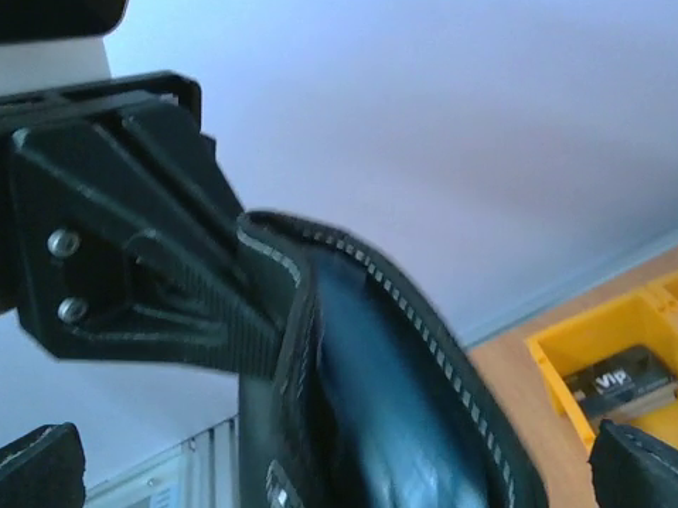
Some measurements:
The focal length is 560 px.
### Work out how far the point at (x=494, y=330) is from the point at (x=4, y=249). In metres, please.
0.623 m

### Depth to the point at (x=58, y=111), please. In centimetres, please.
13.8 cm

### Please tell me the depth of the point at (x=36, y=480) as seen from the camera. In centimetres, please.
7.1 cm

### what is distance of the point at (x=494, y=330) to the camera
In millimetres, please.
688 mm

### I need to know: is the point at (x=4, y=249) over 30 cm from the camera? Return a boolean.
False

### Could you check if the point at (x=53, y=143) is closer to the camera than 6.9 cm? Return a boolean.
False

